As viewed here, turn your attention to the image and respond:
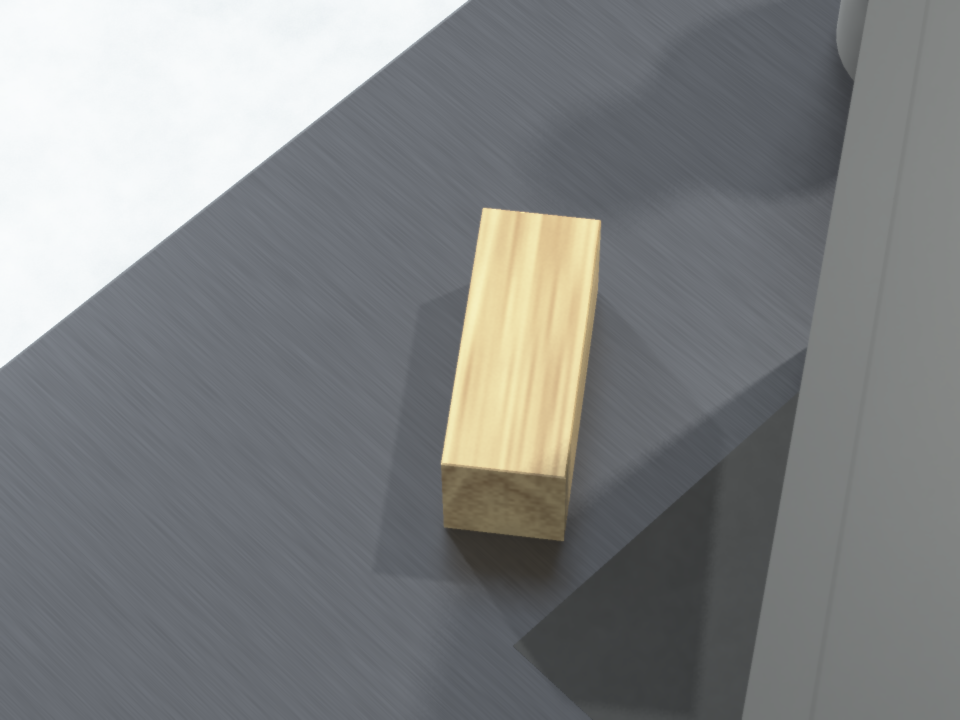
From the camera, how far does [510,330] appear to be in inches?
30.86

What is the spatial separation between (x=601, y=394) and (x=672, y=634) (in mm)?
79

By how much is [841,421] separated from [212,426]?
0.922 feet

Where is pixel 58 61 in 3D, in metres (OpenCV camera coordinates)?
(-0.252, -0.178, 1.679)

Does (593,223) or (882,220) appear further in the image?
(593,223)

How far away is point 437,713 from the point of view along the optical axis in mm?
764

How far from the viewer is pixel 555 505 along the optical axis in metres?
0.773

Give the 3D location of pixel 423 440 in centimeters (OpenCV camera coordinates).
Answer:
(-1.6, 2.3, 80.8)

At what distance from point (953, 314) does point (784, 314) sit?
0.791 ft

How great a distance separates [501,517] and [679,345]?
8.2cm

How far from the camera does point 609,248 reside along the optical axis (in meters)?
0.842

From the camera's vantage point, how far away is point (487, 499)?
0.776 metres

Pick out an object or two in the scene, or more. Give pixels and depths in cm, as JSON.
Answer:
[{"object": "block", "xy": [521, 375], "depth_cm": 77.6}]

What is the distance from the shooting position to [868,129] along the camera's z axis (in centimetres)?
61.3

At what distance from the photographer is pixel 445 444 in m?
0.765

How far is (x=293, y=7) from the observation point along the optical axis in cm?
169.8

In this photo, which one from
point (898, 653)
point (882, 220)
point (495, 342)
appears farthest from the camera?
point (495, 342)
